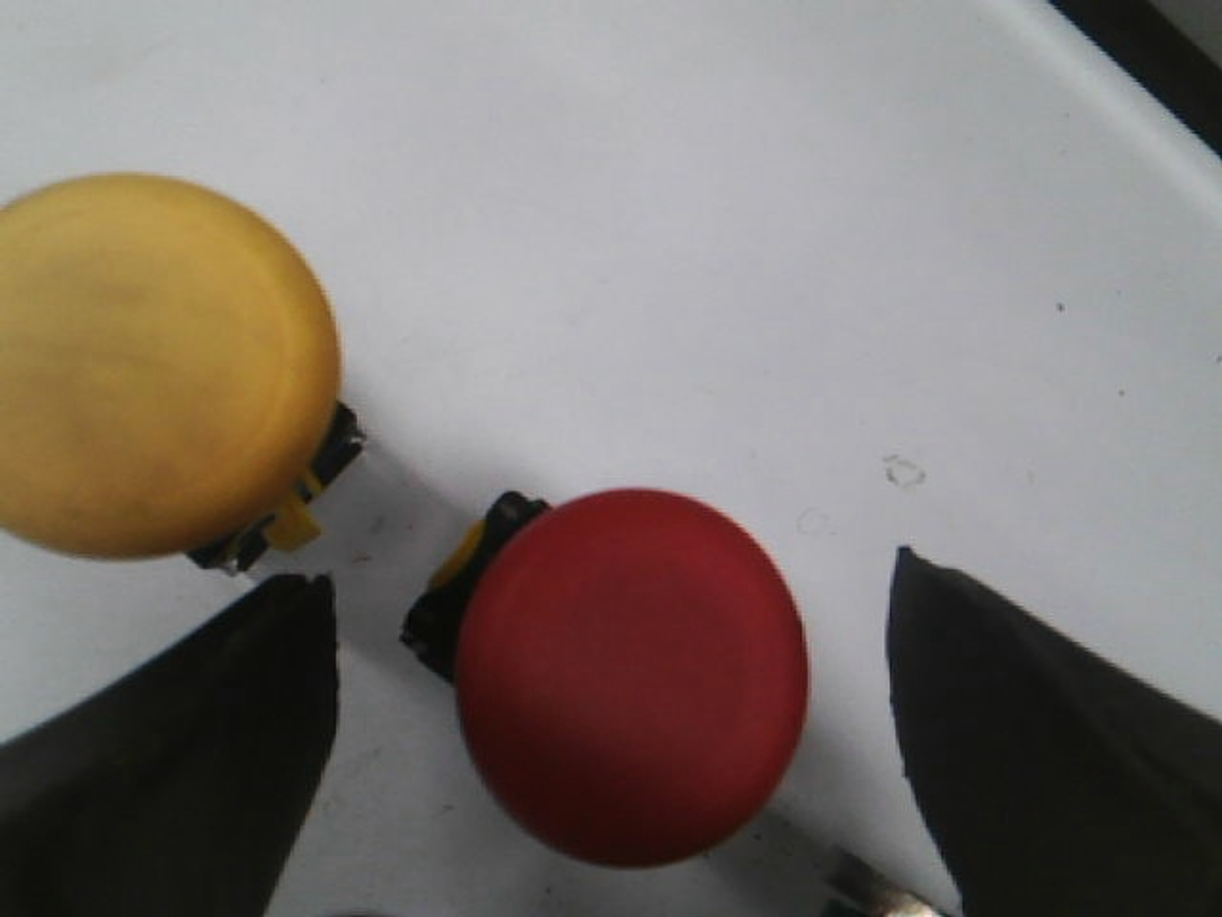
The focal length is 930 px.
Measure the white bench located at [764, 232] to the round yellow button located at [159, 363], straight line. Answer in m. That's roughly 0.133 m.
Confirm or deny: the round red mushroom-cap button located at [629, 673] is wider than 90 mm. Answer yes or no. no
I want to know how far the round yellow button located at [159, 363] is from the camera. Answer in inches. 3.6 in.
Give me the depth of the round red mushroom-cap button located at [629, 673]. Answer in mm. Looks like 97 mm.
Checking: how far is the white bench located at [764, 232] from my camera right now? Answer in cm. Estimated at 19.5 cm.
